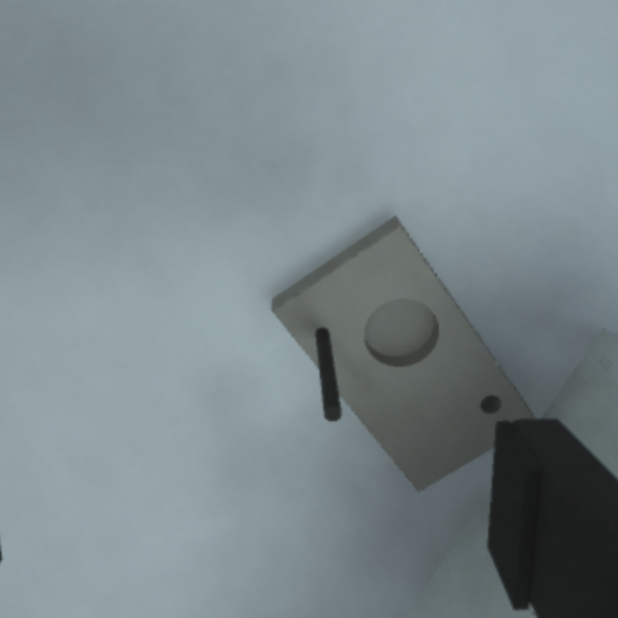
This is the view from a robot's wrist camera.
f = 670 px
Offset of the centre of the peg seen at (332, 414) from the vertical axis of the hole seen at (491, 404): 2.3 in
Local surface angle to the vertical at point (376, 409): 90°
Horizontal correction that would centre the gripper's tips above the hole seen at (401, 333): 1.7 in
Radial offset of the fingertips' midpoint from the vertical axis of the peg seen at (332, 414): 0.9 in
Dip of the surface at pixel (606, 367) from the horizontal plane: 90°
